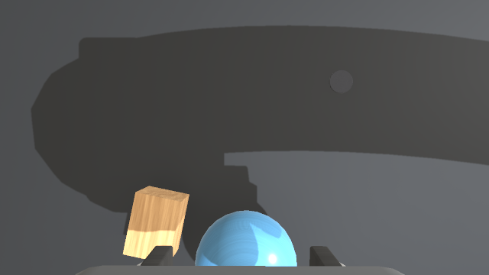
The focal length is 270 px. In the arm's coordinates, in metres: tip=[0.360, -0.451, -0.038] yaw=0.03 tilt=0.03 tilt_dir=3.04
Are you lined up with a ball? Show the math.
Ball: pixel (245, 242)
Going straight down, the gripper lands at: (242, 243)
Gap right in the picture ≈ 0.002 m
Gap up in the picture ≈ 0.000 m
Picture right, in the arm's axes = (cos(yaw), sin(yaw)) = (cos(0.03), sin(0.03)) = (1.000, 0.030)
Picture up, in the arm's axes = (-sin(yaw), cos(yaw)) = (-0.030, 1.000)
Move = gap right × picture right + gap up × picture up = 0.002 × (1.000, 0.030) + 0.000 × (-0.030, 1.000) = (0.002, 0.000) m
Target = tip + move = (0.360, -0.451) + (0.002, 0.000) = (0.362, -0.451) m
Distance to move = √(0.002² + 0.000²) = 0.002 m
Lined up (within 0.02 m)? 0.002 < 0.02, so yes
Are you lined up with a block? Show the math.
Block: pixel (155, 221)
Going straight down, the gripper lands at: (242, 243)
Gap right in the picture ≈ -0.062 m
Gap up in the picture ≈ 0.002 m
Picture right, in the arm's axes = (cos(yaw), sin(yaw)) = (cos(0.03), sin(0.03)) = (1.000, 0.030)
Picture up, in the arm's axes = (-sin(yaw), cos(yaw)) = (-0.030, 1.000)
Move = gap right × picture right + gap up × picture up = -0.062 × (1.000, 0.030) + 0.002 × (-0.030, 1.000) = (-0.062, 0.000) m
Target = tip + move = (0.360, -0.451) + (-0.062, 0.000) = (0.298, -0.451) m
Distance to move = √((-0.062)² + 0.000²) = 0.062 m
Lined up (within 0.02 m)? 0.062 ≥ 0.02, so no
